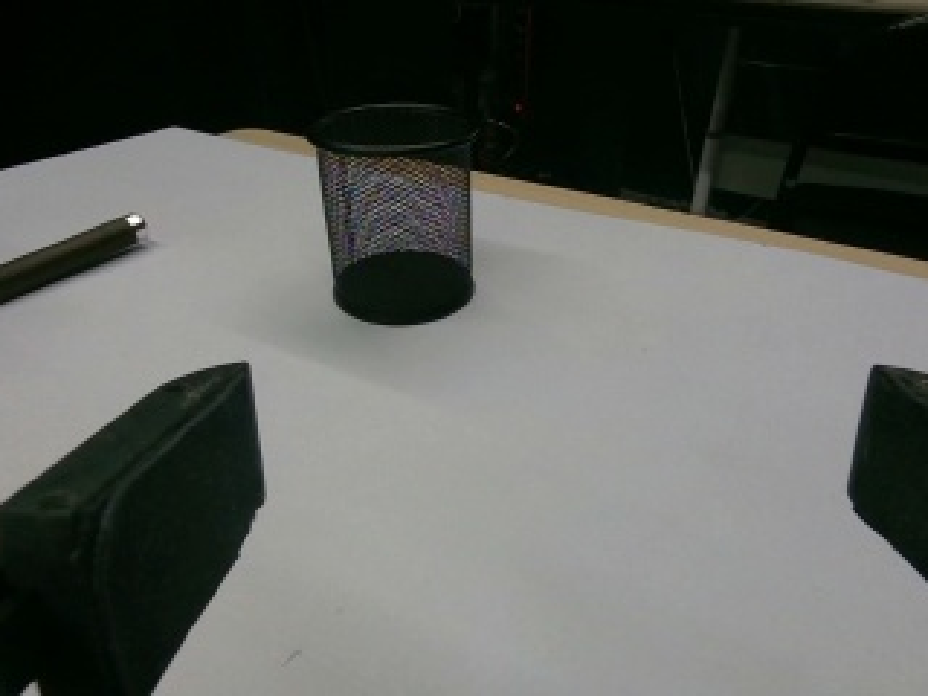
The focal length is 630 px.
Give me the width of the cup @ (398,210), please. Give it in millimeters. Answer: 74 mm
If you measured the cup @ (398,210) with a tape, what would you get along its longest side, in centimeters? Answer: 12.6 cm
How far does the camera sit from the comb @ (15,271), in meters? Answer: 0.360 m
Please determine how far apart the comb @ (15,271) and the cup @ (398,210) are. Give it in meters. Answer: 0.234 m
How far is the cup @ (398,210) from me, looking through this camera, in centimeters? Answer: 31.2 cm
